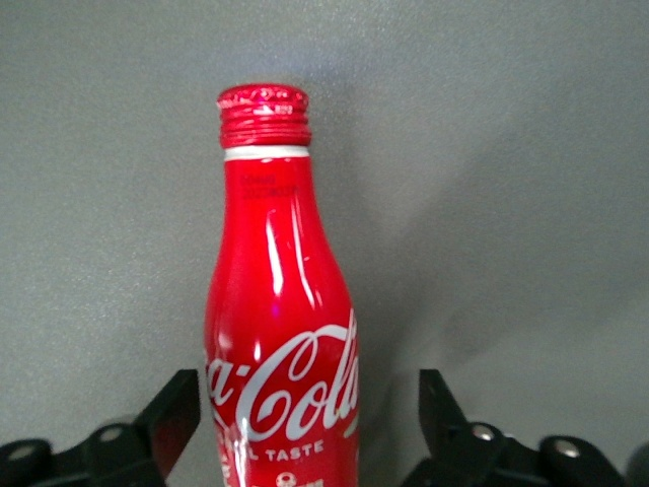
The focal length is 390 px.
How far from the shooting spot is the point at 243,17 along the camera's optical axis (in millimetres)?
141

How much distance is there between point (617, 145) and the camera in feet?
0.505

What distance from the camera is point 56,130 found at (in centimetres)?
14.4

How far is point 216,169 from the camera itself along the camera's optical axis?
14.9cm

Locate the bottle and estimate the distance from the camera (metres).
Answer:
(275, 294), 0.113 metres

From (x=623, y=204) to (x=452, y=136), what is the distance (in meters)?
0.077

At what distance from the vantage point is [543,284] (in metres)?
0.162

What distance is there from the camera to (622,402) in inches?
6.76

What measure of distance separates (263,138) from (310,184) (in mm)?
21

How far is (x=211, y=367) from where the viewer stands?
0.121 metres

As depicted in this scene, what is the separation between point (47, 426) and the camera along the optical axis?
162 mm

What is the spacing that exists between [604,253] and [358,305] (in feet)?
0.343

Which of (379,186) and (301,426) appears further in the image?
(379,186)

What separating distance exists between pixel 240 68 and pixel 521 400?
7.04 inches

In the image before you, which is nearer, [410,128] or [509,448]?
[509,448]

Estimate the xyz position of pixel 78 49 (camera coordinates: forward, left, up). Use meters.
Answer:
(0.140, 0.091, 0.071)

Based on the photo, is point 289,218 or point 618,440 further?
point 618,440

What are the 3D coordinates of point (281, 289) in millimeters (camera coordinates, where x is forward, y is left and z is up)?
(114, 14, -13)
